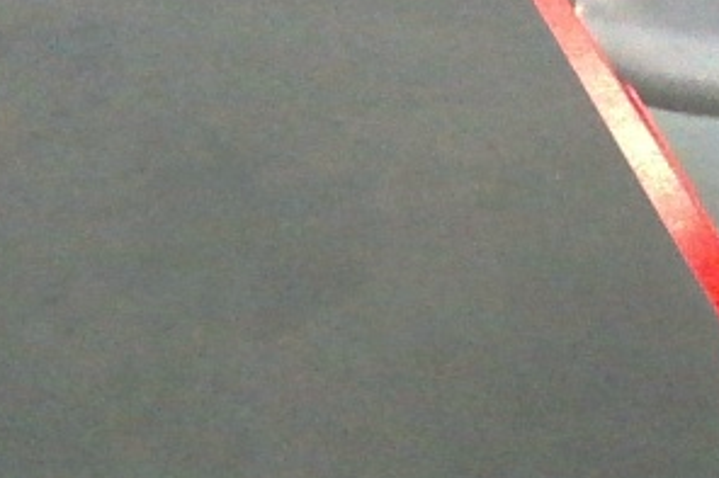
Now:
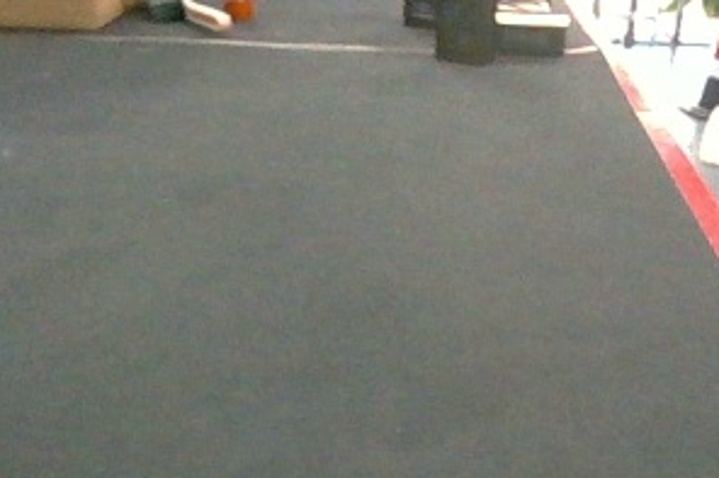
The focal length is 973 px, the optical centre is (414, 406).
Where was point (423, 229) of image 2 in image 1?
[256, 63]
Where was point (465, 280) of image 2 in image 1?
[308, 122]
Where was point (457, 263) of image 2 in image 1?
[298, 102]
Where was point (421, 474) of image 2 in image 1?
[287, 364]
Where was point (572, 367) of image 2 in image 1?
[432, 217]
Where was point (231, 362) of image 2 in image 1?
[63, 254]
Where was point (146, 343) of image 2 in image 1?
out of view
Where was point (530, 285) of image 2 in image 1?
[379, 121]
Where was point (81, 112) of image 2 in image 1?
out of view
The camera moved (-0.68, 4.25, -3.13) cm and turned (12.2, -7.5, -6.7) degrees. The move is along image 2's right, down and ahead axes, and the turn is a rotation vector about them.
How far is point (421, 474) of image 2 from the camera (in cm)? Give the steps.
Same point in image 1: (287, 364)
Lens distortion: small
Corrected for the turn = (287, 364) rotated by (-12.2, 7.5, 6.7) degrees = (408, 565)
Disparity in y = 565 − 474 = 91 px
Pixels from centre = 565 − 406 = 159 px
Depth = (focal length × move down − pixels from centre × move ahead) / disparity = (973 × 4.25 − 159 × (-3.13)) / 91 = (4135.25 − (-497.67)) / 91 = 4632.92 / 91 = 50.9 cm
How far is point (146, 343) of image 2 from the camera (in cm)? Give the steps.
Same point in image 1: out of view, so can't triangulate
Depth by eye ≈ 63.2 cm
